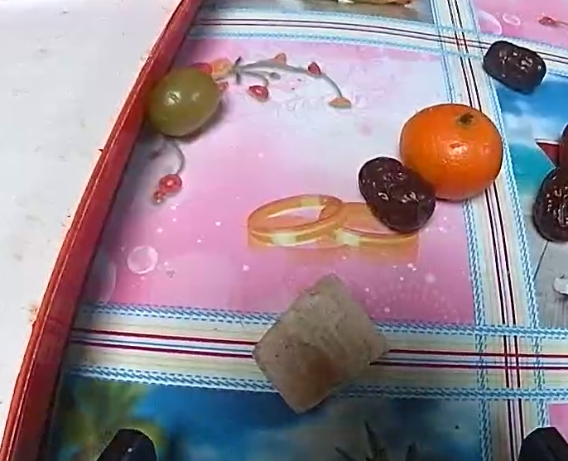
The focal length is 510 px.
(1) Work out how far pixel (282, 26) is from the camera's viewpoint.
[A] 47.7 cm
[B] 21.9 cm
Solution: [B] 21.9 cm
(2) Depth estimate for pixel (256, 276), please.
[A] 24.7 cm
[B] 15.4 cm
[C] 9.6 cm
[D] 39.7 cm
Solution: [B] 15.4 cm
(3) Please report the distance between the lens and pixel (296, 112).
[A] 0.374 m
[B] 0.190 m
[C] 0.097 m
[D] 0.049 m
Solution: [B] 0.190 m
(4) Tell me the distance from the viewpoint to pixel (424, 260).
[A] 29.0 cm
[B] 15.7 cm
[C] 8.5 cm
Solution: [B] 15.7 cm
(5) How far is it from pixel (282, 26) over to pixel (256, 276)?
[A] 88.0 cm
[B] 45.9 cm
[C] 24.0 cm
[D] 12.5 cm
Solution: [D] 12.5 cm
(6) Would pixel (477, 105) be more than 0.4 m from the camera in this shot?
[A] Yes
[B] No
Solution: [B] No
